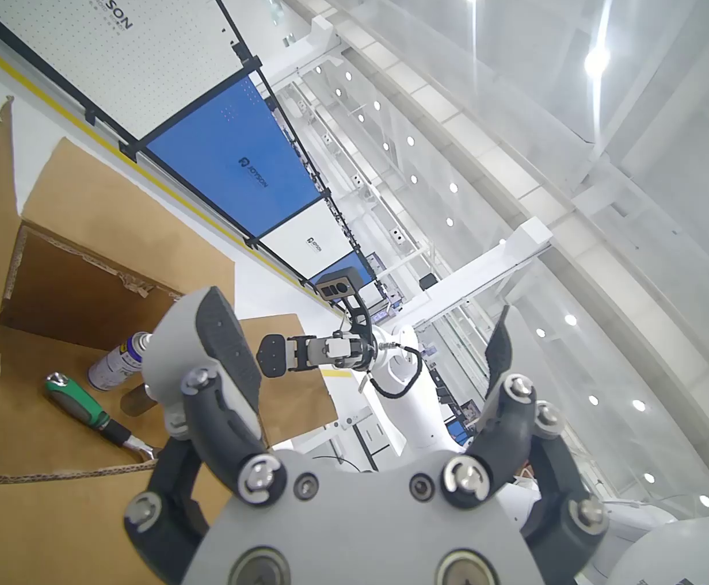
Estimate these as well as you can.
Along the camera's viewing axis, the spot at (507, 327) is 10 centimetres out.
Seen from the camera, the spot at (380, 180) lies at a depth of 819 centimetres.
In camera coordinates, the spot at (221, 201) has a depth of 279 centimetres.
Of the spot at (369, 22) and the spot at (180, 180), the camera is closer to the spot at (180, 180).
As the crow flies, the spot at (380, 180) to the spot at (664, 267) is 671 centimetres.
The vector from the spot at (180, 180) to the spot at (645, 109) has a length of 576 centimetres.
